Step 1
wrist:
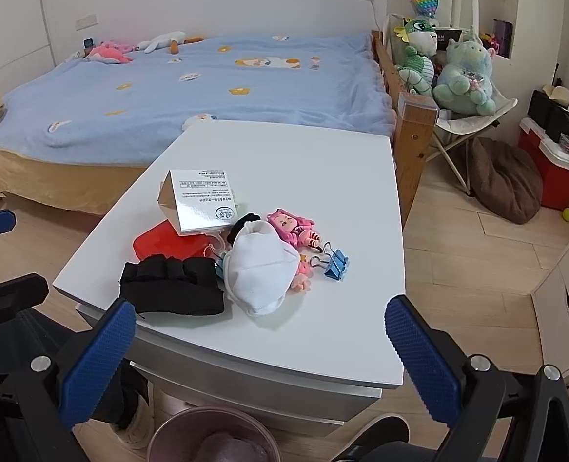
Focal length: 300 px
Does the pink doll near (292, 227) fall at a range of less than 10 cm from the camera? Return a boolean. False
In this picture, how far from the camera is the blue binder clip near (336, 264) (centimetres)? 26.9 cm
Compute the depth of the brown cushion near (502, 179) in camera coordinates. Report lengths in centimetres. 105.6 cm
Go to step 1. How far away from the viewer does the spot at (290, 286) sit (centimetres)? 25.6 cm
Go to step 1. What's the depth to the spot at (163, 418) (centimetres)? 55.6 cm
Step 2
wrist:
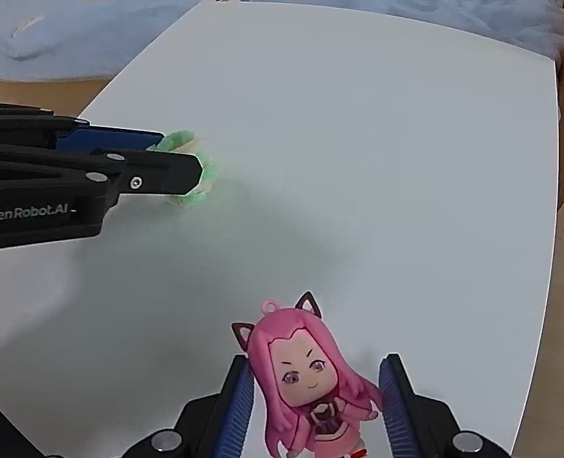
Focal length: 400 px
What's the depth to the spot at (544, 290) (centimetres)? 15.7 cm
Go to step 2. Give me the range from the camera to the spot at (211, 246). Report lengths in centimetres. 20.0 cm
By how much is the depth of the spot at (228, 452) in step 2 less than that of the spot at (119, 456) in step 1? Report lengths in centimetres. 38.5 cm
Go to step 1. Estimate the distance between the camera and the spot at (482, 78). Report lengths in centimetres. 86.9 cm
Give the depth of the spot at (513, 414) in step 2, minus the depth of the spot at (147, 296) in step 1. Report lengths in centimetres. -8.2 cm
